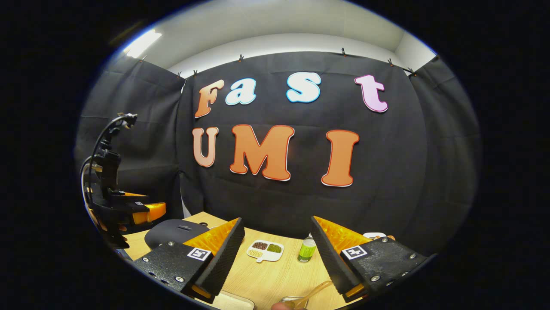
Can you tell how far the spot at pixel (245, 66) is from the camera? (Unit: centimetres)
about 79.2 centimetres
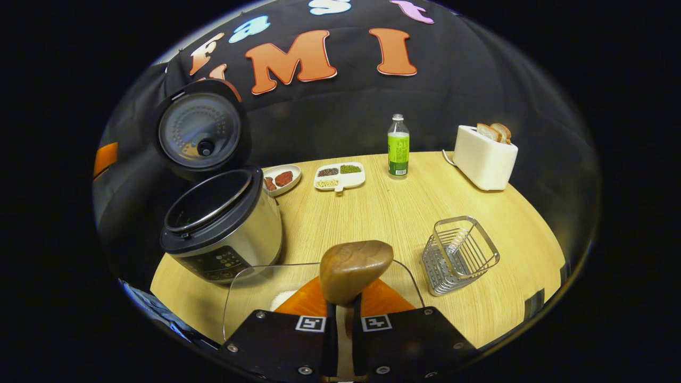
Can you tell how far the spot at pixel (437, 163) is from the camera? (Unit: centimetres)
about 55.2 centimetres
